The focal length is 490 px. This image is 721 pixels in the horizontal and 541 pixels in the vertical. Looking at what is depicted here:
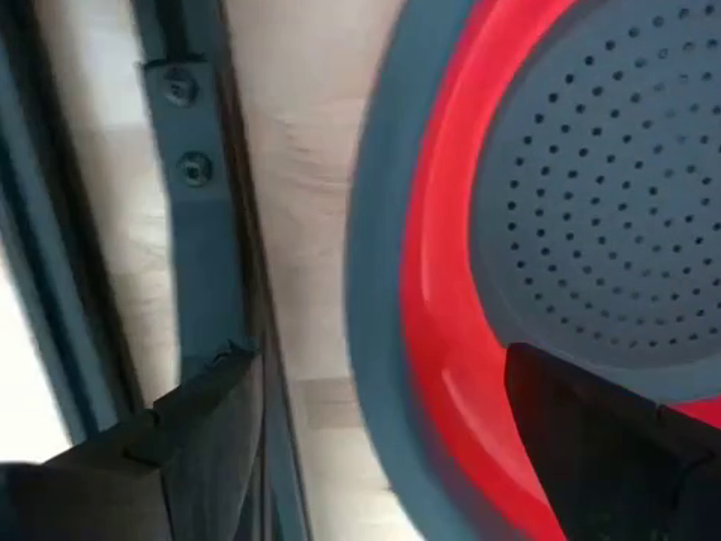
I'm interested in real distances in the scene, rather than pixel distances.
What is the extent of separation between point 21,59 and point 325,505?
7.67 inches

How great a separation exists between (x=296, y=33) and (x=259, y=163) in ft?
0.13

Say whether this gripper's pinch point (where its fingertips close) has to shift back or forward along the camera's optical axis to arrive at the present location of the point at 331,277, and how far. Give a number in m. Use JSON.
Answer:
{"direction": "forward", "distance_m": 0.058}

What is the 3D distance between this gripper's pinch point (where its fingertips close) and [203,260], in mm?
59

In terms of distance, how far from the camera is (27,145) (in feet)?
0.46

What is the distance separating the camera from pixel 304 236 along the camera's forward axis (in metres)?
0.16

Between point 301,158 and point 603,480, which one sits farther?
point 301,158

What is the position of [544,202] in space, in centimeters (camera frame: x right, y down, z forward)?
(5.9, -2.2, 16.0)

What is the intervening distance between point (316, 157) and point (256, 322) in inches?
2.18

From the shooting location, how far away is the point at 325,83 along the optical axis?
0.15 m

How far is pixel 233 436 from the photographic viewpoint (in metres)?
0.08

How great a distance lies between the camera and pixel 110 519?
4.7cm

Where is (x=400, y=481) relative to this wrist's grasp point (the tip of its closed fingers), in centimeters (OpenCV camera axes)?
(0.5, 3.1, 0.9)

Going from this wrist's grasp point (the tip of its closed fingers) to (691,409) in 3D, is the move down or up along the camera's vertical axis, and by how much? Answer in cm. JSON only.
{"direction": "down", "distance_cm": 3.2}

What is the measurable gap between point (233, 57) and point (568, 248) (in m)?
0.12

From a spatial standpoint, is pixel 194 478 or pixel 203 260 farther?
pixel 203 260

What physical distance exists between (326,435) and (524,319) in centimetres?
8.8

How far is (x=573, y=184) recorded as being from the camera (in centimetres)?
15.8

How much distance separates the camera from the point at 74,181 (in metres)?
0.16

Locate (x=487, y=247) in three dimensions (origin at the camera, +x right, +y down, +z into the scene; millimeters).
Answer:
(42, -8, 165)

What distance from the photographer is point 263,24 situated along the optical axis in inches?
5.56

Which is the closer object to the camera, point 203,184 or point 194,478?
point 194,478

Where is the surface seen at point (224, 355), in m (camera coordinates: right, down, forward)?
(-0.039, 0.024, 0.137)

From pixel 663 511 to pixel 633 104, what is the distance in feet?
0.41

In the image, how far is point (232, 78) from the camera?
5.55 inches

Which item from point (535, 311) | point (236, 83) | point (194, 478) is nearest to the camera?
point (194, 478)

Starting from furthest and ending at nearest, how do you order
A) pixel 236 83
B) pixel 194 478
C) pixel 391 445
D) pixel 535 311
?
pixel 535 311
pixel 236 83
pixel 391 445
pixel 194 478
